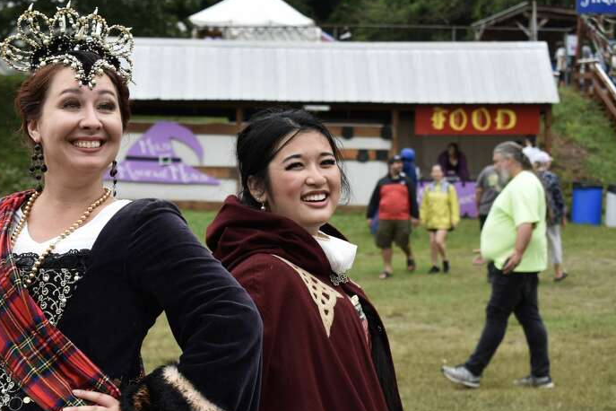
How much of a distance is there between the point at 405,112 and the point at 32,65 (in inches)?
947

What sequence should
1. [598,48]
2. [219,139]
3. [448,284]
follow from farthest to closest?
[598,48], [219,139], [448,284]

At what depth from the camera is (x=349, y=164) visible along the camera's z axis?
2503 centimetres

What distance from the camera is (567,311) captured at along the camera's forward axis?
42.1 ft

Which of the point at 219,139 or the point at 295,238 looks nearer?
the point at 295,238

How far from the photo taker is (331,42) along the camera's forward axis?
26058 mm

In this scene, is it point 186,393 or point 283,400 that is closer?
point 186,393

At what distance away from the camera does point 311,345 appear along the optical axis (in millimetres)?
3279

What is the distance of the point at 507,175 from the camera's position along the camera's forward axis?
916 cm

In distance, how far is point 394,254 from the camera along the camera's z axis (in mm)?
18990

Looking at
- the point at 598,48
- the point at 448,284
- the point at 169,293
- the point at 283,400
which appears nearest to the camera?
the point at 169,293

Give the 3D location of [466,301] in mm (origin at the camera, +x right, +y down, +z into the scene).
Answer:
(1864, 1123, 13673)

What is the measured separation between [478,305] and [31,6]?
10704 millimetres

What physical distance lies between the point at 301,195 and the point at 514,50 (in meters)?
23.2

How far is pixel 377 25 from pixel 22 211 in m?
41.2

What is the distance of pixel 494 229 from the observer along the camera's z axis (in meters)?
8.84

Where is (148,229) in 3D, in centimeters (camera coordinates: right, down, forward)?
(-38, 6, 274)

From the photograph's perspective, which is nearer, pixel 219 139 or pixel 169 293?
pixel 169 293

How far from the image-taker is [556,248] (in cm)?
1504

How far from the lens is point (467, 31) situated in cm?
4598

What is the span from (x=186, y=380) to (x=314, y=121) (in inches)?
49.6

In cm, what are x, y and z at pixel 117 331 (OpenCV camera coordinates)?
(-45, 30, 271)

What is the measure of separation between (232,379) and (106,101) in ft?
2.60
